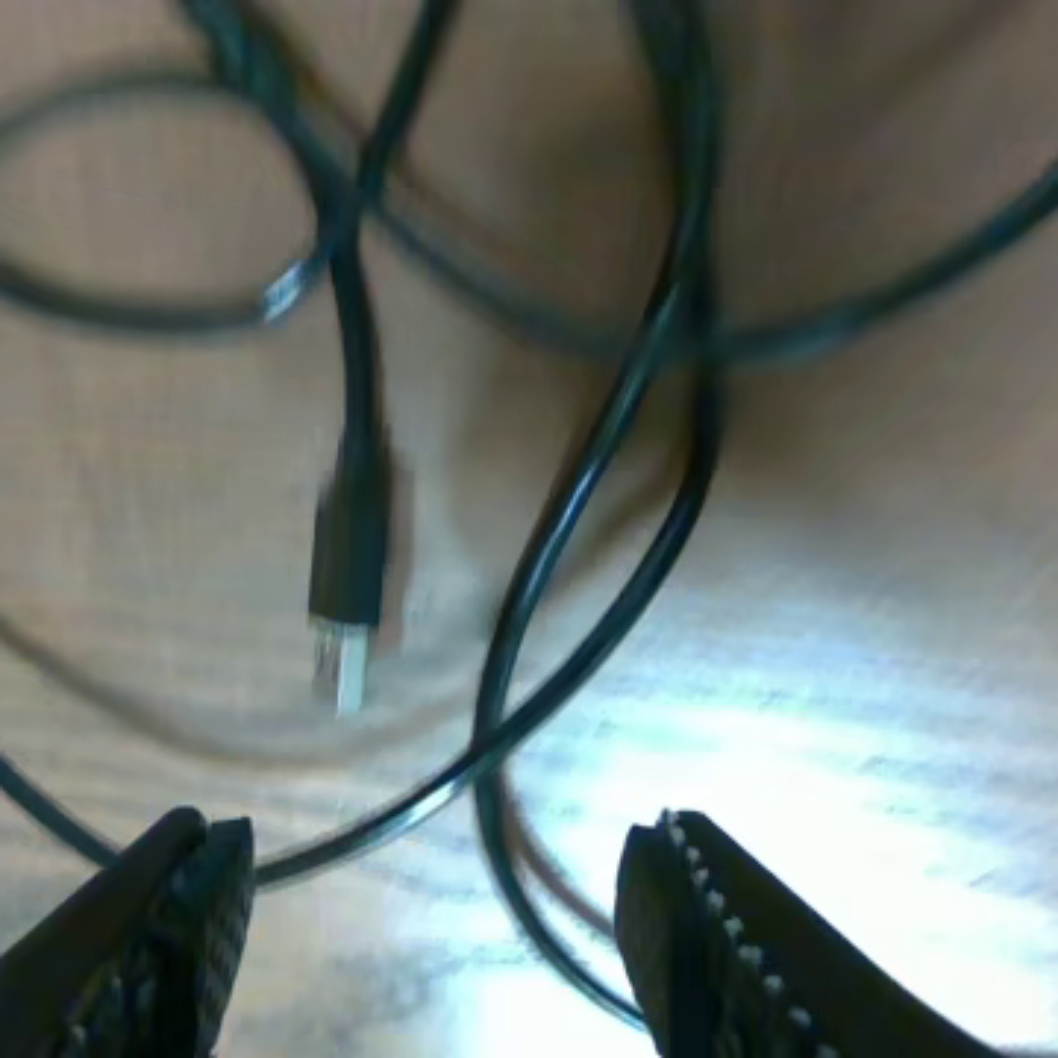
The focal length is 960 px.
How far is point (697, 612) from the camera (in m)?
0.147
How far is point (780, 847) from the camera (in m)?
0.150
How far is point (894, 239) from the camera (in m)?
0.133
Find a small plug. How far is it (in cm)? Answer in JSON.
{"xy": [354, 504], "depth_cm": 15.7}
